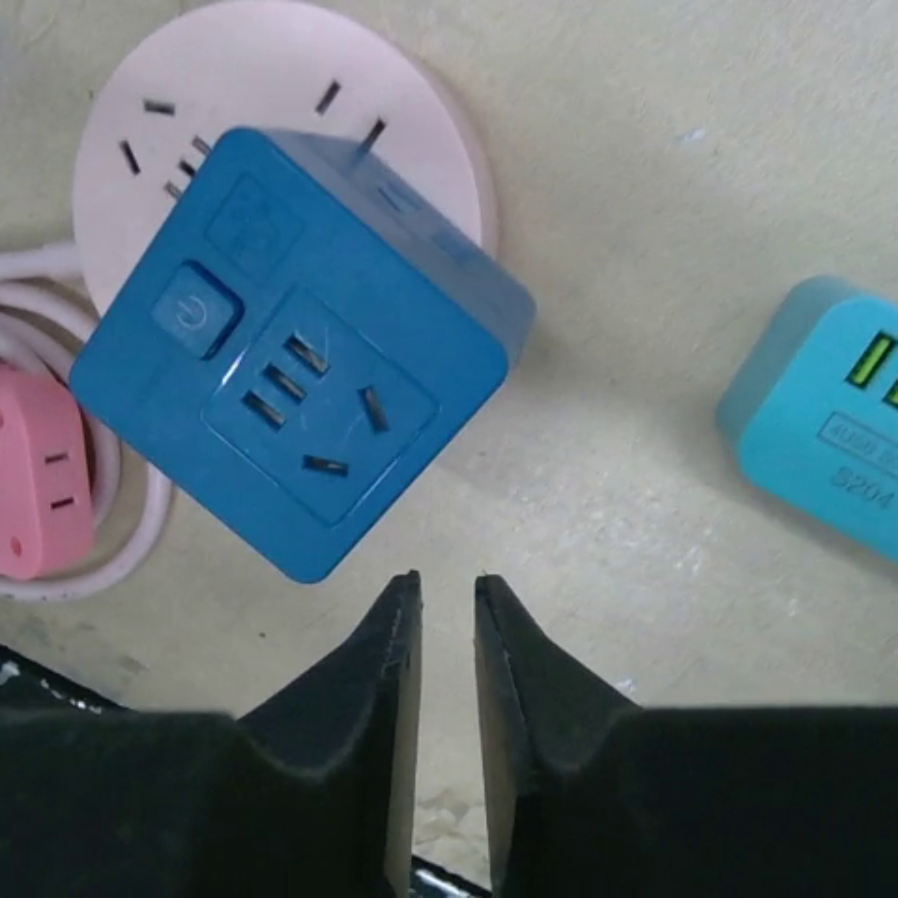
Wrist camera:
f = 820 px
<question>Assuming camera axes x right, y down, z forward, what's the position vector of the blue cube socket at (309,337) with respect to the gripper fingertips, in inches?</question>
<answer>(-0.9, -1.8, -0.7)</answer>
